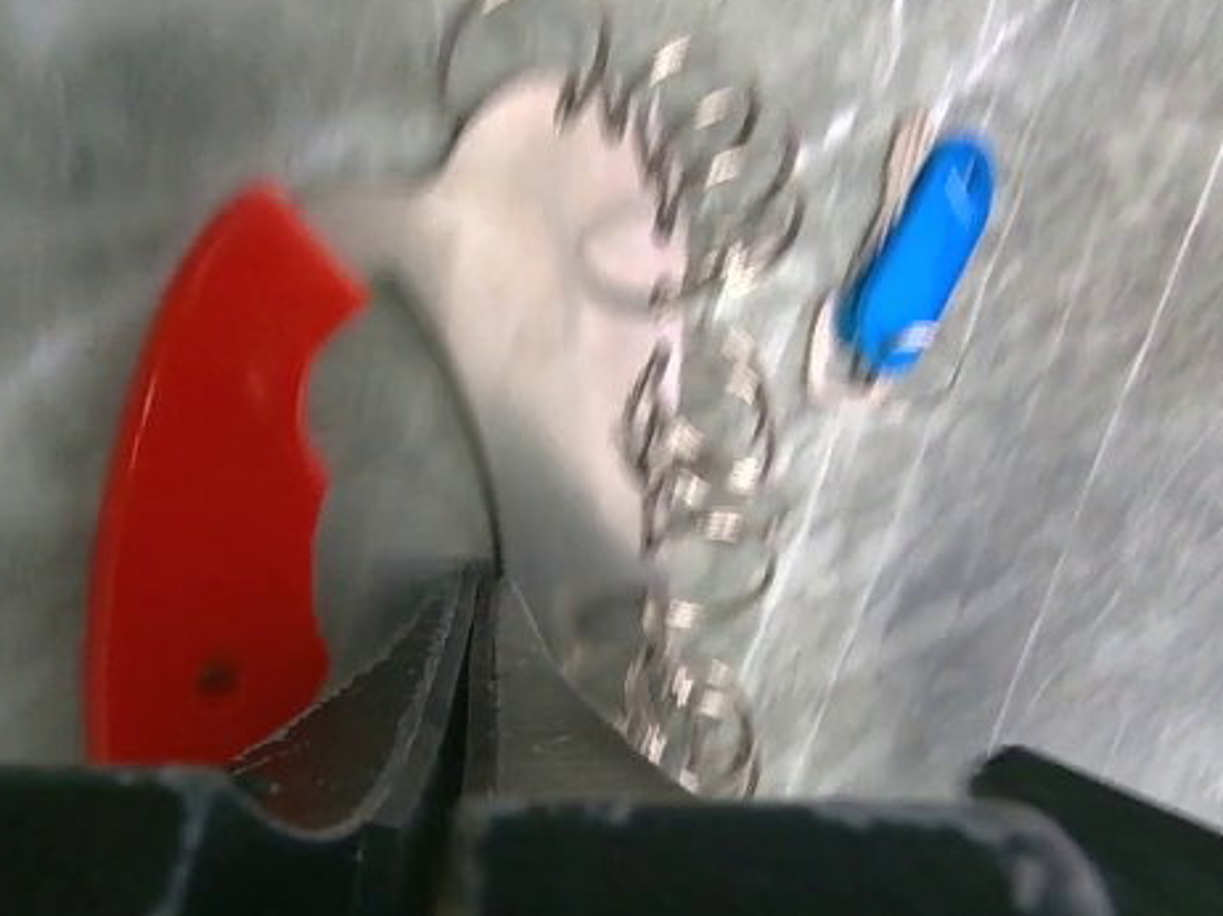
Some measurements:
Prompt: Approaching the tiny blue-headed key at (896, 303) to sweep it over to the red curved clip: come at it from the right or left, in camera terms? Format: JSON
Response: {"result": "right"}

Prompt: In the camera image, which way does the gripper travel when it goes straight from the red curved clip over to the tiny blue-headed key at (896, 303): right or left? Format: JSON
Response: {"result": "right"}

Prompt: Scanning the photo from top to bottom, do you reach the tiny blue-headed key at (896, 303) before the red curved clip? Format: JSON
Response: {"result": "yes"}

